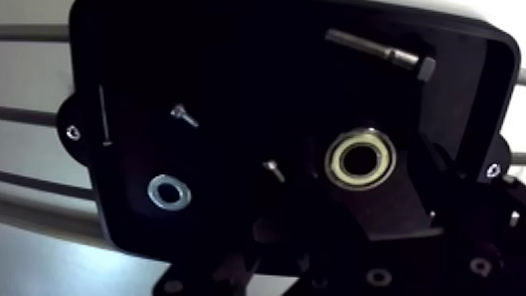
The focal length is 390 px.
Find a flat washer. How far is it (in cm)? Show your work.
Location: (169, 191)
Edge pixels: (149, 181), (187, 205)
Span in pixels = √((187 − 149)² + (205 − 181)²) = 45 px
Actual span ≈ 2.3 cm
Distance = focal length × actual span / span in pixels = 390 × 2.3 / 45 = 19.9 cm
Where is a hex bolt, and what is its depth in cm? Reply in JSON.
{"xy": [376, 49], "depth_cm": 15.3}
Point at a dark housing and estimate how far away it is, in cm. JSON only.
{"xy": [386, 210], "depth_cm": 19.4}
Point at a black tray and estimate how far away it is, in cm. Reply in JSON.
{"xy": [226, 38], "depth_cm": 15.7}
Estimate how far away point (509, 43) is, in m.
0.15
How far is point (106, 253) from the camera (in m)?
0.21
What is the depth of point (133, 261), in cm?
21.7
